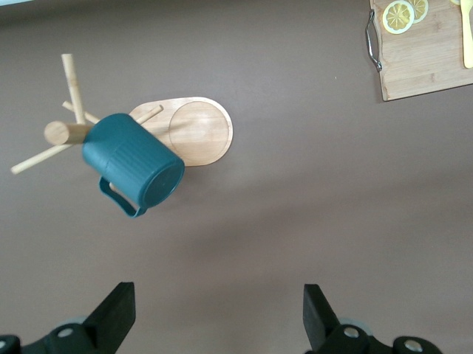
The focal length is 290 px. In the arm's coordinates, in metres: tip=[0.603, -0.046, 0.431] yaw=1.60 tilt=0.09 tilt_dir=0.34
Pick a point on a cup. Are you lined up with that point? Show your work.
Cup: at (133, 164)
Going straight down, the gripper lands at: (227, 173)
Error right in the picture ≈ -0.101 m
Error up in the picture ≈ 0.053 m
Picture right, in the arm's axes = (cos(yaw), sin(yaw)) = (cos(1.60), sin(1.60)) = (-0.029, 1.000)
Picture up, in the arm's axes = (-sin(yaw), cos(yaw)) = (-1.000, -0.029)
Move = error right · picture right + error up · picture up = -0.101 · (-0.029, 1.000) + 0.053 · (-1.000, -0.029) = (-0.050, -0.103) m
New position = tip + move = (0.603, -0.046) + (-0.050, -0.103) = (0.553, -0.149) m
Distance to move = √((-0.050)² + (-0.103)²) = 0.114 m
Lined up (within 0.02 m)? 0.114 ≥ 0.02, so no
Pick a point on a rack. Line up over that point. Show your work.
Rack: at (196, 131)
Going straight down, the gripper lands at: (227, 173)
Error right in the picture ≈ -0.059 m
Error up in the picture ≈ 0.087 m
Picture right, in the arm's axes = (cos(yaw), sin(yaw)) = (cos(1.60), sin(1.60)) = (-0.029, 1.000)
Picture up, in the arm's axes = (-sin(yaw), cos(yaw)) = (-1.000, -0.029)
Move = error right · picture right + error up · picture up = -0.059 · (-0.029, 1.000) + 0.087 · (-1.000, -0.029) = (-0.085, -0.062) m
New position = tip + move = (0.603, -0.046) + (-0.085, -0.062) = (0.518, -0.108) m
Distance to move = √((-0.085)² + (-0.062)²) = 0.105 m
Lined up before moving (within 0.02 m)? 0.105 ≥ 0.02, so no
